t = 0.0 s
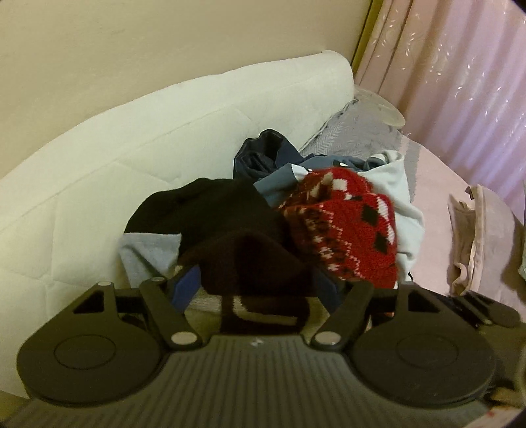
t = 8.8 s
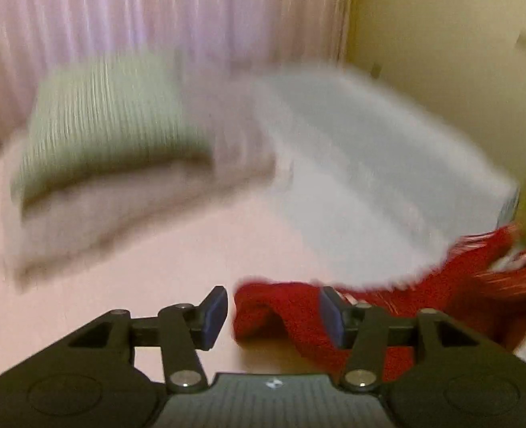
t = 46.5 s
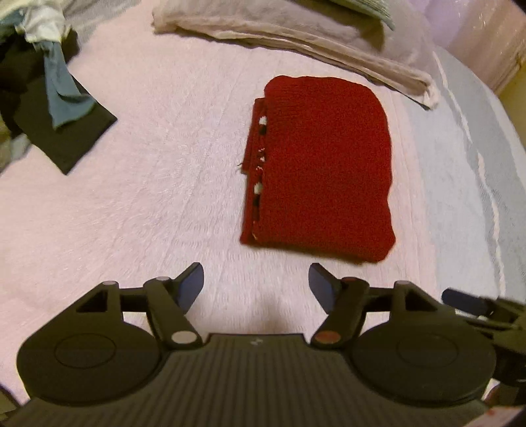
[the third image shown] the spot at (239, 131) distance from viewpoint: 382 millimeters
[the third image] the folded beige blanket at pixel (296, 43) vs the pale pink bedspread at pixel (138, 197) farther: the folded beige blanket
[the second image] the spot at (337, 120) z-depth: 971 millimeters
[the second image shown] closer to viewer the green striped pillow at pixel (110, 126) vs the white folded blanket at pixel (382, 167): the green striped pillow
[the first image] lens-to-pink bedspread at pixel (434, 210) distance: 632 millimeters
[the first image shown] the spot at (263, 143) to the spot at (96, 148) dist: 300 millimeters
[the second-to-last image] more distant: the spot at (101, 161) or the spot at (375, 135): the spot at (375, 135)
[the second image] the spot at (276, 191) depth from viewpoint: 727 millimeters
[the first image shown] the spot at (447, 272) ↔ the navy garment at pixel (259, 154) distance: 580 millimeters
